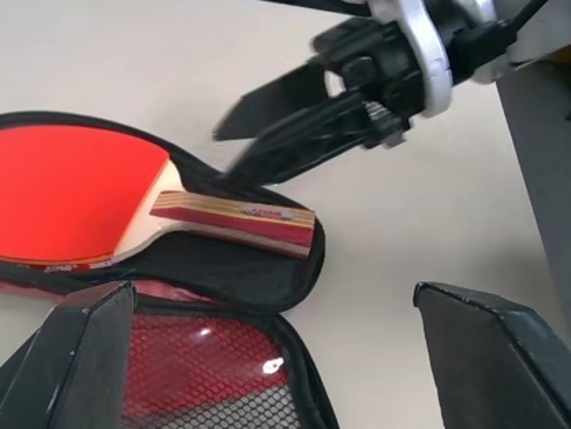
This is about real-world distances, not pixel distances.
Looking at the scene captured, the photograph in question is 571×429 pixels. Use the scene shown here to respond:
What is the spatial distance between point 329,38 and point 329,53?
14 millimetres

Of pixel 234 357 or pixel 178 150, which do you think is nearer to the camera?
pixel 234 357

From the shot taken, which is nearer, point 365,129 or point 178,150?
point 365,129

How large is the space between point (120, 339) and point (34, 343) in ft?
0.07

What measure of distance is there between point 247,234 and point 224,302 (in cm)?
5.2

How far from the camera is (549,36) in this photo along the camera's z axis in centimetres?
28.5

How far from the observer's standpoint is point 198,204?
0.33m

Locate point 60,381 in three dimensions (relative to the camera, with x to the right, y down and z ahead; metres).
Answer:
(-0.028, 0.021, 0.062)

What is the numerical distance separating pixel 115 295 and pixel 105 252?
22.1 centimetres

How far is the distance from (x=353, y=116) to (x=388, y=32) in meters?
0.05

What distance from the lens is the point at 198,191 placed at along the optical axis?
1.180 feet

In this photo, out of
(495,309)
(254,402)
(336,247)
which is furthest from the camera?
(336,247)

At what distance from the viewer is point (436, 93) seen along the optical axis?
26.4 cm

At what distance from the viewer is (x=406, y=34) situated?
0.26m

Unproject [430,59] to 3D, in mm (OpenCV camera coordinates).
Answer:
(67, -71, 258)

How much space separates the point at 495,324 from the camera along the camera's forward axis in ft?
0.26

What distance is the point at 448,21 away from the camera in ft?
0.91

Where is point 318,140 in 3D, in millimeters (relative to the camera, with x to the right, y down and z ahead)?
(15, -34, 252)

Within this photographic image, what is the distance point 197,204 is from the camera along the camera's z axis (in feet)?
1.09

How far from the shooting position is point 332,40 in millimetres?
280

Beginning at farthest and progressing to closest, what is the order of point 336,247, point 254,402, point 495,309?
point 336,247 → point 254,402 → point 495,309
